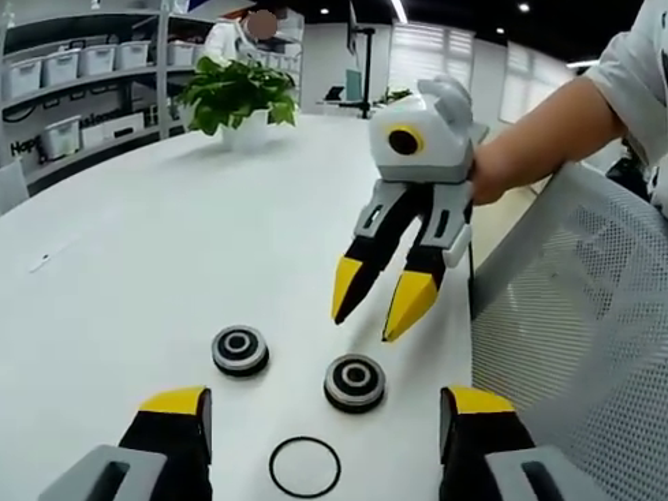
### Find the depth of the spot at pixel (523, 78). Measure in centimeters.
Maybe 383.9 cm.

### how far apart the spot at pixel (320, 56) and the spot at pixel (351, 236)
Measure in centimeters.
~585.4 cm

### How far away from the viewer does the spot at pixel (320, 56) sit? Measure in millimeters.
The depth is 4806 mm.

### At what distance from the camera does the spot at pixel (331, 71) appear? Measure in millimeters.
Around 4881 mm.

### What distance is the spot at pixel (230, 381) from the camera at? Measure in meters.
Estimated at 0.190 m.

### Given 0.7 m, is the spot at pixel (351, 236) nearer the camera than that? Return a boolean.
true

